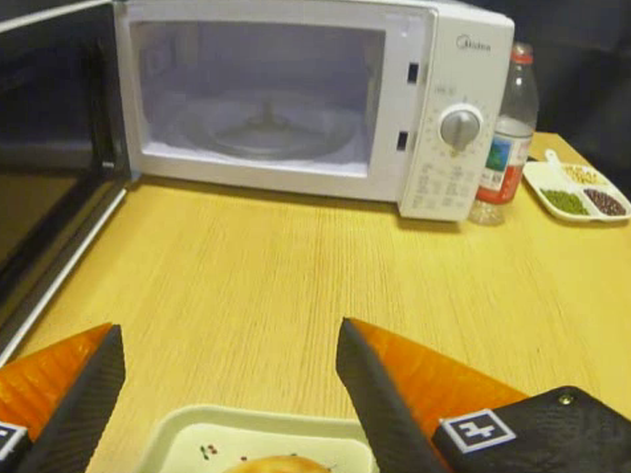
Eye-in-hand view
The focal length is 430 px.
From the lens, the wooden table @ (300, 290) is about 36 cm away.
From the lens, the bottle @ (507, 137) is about 40 cm away.
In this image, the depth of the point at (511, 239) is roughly 44 cm.
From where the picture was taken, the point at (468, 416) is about 9 cm away.
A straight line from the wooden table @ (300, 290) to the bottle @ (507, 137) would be 27 cm long.
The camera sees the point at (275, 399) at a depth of 28 cm.
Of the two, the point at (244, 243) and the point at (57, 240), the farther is the point at (244, 243).
